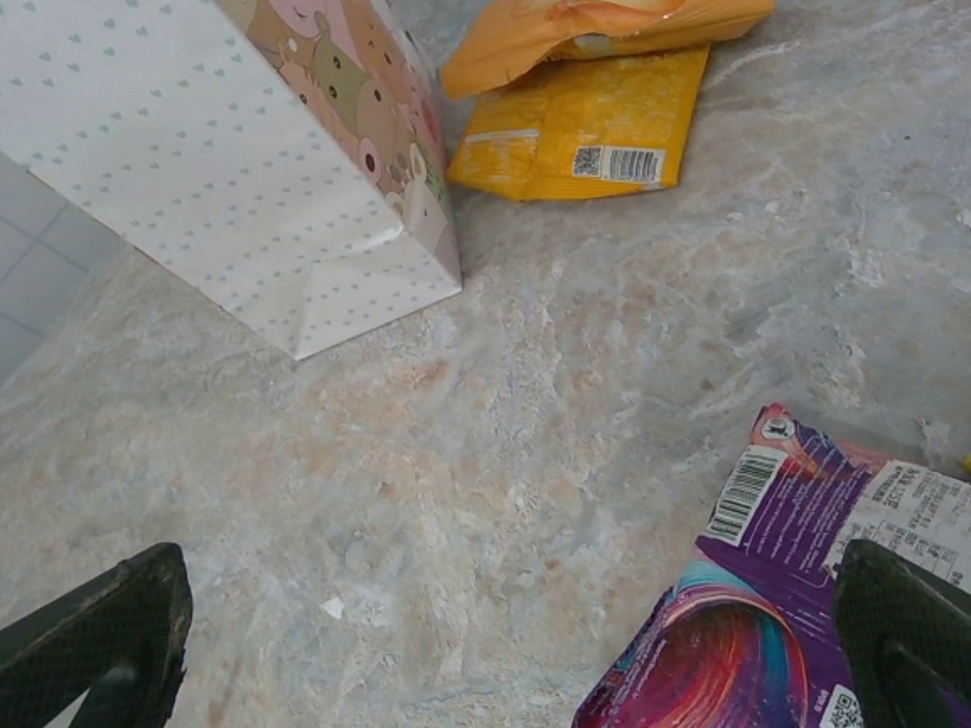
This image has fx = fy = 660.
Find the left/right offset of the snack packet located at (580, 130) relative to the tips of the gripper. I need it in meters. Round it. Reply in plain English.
The lateral shift required before the jaws line up with the snack packet located at (580, 130) is 0.04 m right.
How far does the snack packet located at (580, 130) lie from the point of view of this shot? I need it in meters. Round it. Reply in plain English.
Seen from the camera, the snack packet located at (580, 130) lies at a depth of 0.34 m.
